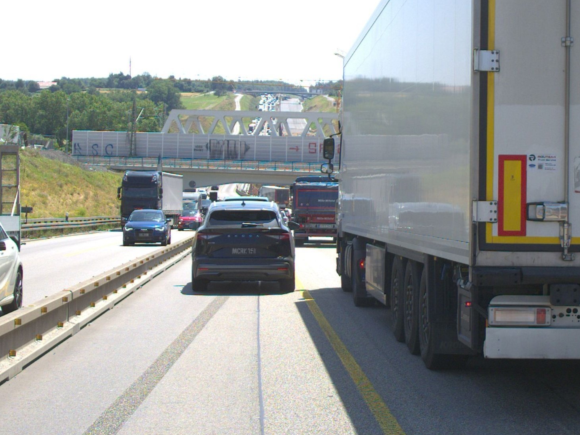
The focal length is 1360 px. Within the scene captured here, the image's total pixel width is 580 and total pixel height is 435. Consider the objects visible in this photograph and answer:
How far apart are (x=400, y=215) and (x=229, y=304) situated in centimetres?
574

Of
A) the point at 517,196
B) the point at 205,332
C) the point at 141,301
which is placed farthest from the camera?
the point at 141,301

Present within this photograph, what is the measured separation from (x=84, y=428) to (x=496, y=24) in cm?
382

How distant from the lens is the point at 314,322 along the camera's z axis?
17525mm

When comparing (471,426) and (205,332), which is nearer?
(471,426)

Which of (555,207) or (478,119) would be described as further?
(478,119)

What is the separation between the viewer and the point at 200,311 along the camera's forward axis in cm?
1923

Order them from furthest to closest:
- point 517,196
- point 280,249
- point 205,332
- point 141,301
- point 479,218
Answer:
point 280,249, point 141,301, point 205,332, point 479,218, point 517,196

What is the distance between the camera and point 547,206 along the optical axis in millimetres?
9033

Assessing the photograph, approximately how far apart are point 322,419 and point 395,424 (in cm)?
52

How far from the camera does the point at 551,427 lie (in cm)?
946

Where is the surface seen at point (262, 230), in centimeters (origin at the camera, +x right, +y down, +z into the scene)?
(-46, 22, 2289)

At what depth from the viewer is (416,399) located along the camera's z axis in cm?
1066

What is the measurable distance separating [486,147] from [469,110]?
0.90m

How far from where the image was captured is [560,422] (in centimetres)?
966

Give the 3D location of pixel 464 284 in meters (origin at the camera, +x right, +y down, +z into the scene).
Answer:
(1.46, 0.55, 11.43)

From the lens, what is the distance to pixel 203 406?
1022 centimetres

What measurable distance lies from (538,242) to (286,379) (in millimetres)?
3481

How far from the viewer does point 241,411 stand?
1005cm

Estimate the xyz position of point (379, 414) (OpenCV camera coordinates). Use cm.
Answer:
(65, 143, 999)

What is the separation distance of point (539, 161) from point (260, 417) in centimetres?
267

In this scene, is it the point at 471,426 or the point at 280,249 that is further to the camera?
the point at 280,249

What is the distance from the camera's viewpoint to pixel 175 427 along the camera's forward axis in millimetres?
9217
